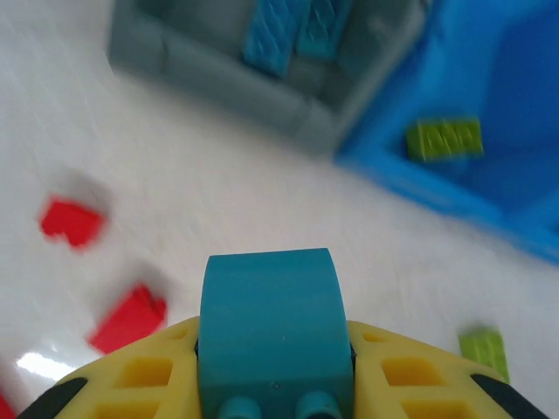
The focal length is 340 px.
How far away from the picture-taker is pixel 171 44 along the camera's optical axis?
19.6 centimetres

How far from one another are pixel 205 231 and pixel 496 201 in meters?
0.230

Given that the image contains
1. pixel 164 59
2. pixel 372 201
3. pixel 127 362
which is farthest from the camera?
pixel 372 201

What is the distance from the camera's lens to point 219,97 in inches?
8.48

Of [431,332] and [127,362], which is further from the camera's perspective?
[431,332]

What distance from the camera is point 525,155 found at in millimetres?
261

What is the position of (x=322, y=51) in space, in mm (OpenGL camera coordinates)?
(38, 127, -272)

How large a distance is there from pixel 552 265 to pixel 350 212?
240mm

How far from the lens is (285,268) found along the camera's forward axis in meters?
0.085

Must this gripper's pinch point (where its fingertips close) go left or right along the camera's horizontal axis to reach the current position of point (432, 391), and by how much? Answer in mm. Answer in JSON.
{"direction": "right", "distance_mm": 26}

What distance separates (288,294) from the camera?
0.079 metres

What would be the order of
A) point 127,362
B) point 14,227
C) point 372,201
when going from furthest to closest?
point 372,201 → point 14,227 → point 127,362

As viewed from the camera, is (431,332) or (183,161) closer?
(183,161)

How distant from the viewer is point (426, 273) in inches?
12.27

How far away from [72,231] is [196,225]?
0.081 metres

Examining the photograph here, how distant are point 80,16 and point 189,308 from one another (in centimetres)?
22.4

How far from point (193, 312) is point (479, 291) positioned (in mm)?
269

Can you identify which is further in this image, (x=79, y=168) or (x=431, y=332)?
(x=431, y=332)

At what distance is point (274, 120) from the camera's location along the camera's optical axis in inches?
8.78

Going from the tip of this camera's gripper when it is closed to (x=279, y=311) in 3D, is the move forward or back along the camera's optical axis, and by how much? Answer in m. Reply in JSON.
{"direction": "back", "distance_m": 0.017}

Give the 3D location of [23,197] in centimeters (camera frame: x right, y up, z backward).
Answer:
(-16.9, 0.9, -22.8)

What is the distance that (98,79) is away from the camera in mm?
242

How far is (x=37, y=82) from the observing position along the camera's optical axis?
23.2 centimetres

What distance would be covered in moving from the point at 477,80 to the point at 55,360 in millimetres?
425

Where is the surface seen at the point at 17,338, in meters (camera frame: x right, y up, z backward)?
(-0.170, -0.085, -0.225)

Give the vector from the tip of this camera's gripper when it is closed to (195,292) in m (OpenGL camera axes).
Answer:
(-0.060, -0.026, -0.163)

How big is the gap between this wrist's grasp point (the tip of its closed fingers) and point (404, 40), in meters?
0.167
